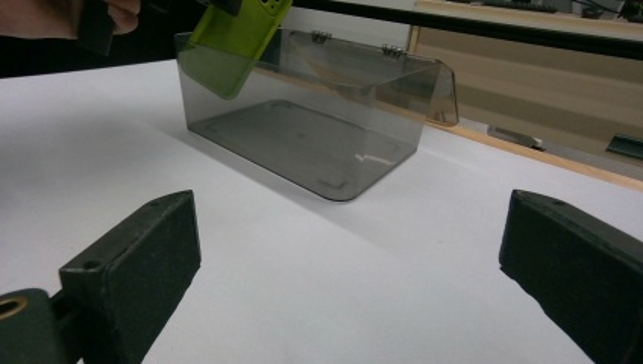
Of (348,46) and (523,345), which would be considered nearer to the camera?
(523,345)

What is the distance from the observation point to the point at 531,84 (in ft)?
4.027

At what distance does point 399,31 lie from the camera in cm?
140.5

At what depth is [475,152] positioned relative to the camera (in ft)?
1.272

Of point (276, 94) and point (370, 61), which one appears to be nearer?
point (276, 94)

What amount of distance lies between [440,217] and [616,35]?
3.869 feet

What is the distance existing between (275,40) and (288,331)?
37.2cm

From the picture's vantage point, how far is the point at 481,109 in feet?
4.524

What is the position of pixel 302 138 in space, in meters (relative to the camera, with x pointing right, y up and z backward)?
(-0.014, 0.035, -0.266)

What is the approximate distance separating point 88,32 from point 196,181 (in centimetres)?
15.8

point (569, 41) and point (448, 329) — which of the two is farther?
point (569, 41)

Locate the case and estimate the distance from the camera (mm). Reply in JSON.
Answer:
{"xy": [238, 38], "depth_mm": 360}

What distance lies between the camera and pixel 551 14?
44.78 inches

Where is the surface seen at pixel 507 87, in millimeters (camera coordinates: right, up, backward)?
(734, 375, -1283)

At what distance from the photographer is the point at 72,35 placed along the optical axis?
11.09 inches

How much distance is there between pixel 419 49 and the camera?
1.411 m

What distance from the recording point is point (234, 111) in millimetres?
306

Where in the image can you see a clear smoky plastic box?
(304, 126)

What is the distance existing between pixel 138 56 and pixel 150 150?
1015 mm
